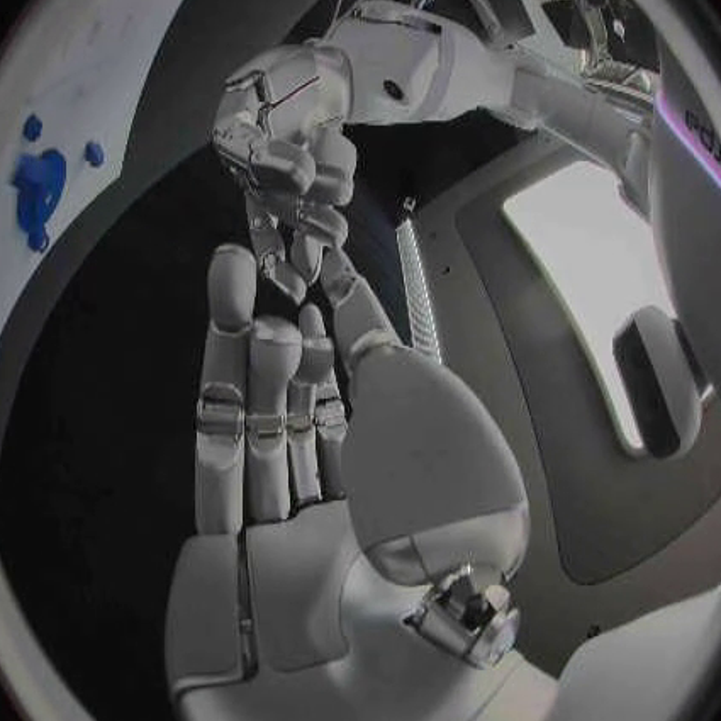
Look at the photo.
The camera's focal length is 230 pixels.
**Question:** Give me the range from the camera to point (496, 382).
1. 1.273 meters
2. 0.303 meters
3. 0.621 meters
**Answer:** 1

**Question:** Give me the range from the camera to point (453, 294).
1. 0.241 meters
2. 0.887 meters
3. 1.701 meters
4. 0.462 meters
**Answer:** 3

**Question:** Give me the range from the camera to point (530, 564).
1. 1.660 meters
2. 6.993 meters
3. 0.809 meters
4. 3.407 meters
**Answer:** 3

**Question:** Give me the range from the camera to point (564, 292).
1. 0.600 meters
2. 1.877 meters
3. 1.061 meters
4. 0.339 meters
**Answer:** 3

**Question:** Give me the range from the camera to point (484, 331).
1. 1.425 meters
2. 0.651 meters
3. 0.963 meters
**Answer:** 1

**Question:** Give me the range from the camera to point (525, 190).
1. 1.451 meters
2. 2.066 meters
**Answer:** 1

